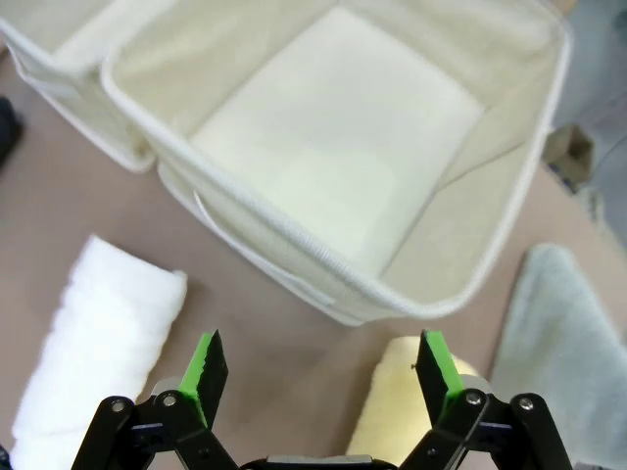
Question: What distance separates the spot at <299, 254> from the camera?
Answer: 15.9 cm.

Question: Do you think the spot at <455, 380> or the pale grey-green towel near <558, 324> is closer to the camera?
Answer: The spot at <455, 380>.

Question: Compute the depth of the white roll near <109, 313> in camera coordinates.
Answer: 18.7 cm.

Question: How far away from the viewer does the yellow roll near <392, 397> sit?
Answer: 22.3 cm.

